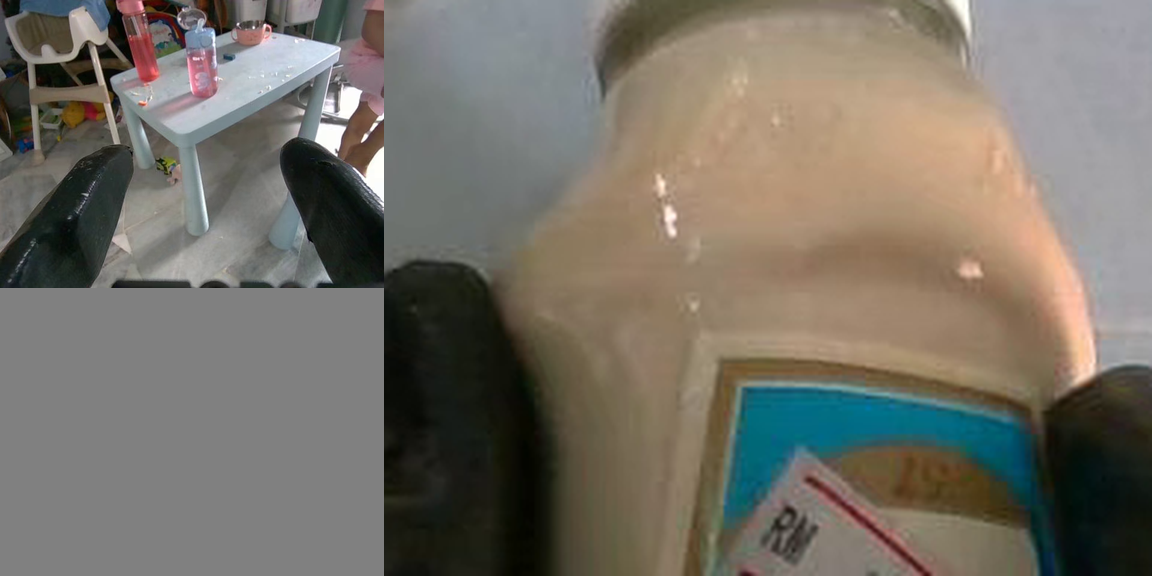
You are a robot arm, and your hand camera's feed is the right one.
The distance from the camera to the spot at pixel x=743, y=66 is 10.0 centimetres.
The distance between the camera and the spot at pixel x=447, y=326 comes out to 8.4 centimetres.
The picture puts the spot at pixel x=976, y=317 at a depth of 9.4 centimetres.
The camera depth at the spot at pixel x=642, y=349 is 8.5 centimetres.
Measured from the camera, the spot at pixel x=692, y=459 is 8.2 centimetres away.
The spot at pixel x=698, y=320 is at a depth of 8.5 centimetres.
